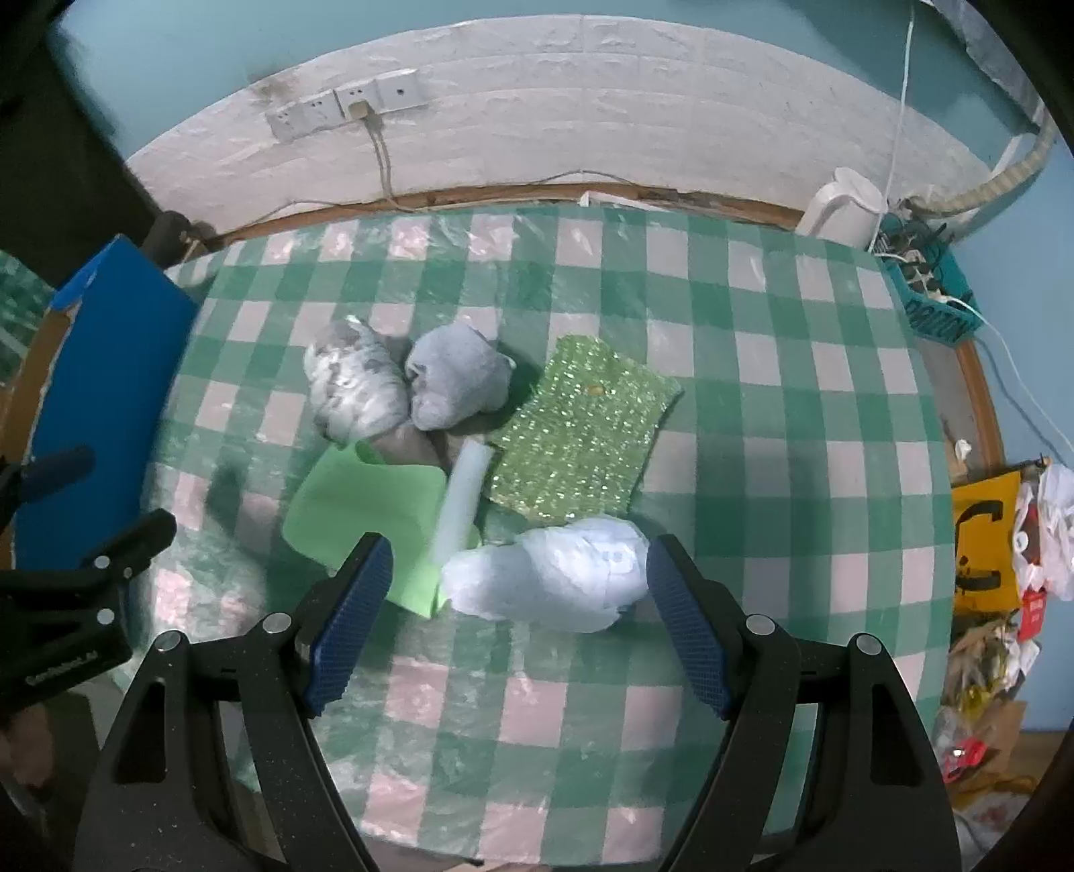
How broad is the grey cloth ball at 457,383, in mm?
51 millimeters
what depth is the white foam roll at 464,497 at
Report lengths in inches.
8.1 inches
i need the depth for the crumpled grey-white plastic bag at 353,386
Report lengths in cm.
19.8 centimeters
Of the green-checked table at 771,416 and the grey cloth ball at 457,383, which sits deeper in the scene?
the green-checked table
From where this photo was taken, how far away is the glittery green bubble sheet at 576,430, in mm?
218 millimeters
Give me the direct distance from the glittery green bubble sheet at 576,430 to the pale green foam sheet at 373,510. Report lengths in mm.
112 millimeters
